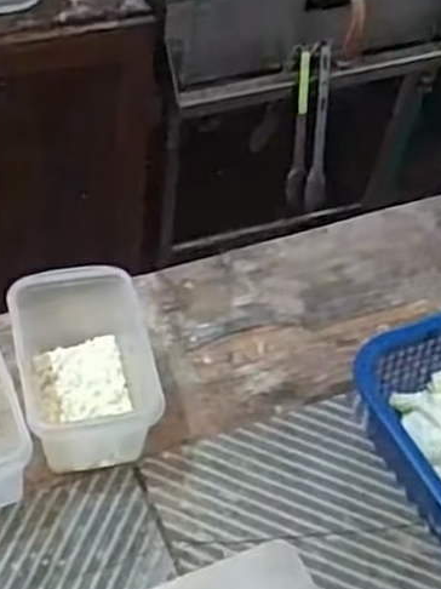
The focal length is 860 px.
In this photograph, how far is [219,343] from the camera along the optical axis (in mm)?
805

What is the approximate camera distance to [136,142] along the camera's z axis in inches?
58.20

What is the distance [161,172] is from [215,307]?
803mm

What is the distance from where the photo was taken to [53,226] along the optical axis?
4.909 feet

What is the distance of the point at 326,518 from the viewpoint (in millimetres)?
695

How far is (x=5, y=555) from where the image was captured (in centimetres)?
64.2

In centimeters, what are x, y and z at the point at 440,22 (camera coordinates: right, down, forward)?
(36.8, -45.7, 155.0)

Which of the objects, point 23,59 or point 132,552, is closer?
point 132,552

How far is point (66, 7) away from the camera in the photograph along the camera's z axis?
127.8 centimetres

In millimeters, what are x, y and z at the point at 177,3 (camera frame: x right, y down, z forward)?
(-69, -443, 1360)

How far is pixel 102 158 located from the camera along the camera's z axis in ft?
4.803

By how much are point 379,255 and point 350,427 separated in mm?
209

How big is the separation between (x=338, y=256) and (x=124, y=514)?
1.158 feet

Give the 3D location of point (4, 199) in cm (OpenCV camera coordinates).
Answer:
(-36.0, -15.7, 141.4)

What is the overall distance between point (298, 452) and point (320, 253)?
23.2 centimetres

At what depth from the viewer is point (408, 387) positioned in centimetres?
75.0

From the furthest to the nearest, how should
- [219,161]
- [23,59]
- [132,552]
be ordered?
[219,161] → [23,59] → [132,552]

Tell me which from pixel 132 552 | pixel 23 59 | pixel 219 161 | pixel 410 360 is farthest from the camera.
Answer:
pixel 219 161

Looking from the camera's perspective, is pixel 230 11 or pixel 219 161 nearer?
pixel 230 11

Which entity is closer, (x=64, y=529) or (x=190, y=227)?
(x=64, y=529)

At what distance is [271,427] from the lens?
0.747m

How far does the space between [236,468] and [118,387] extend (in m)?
0.125

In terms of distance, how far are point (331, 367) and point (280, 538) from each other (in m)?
0.173
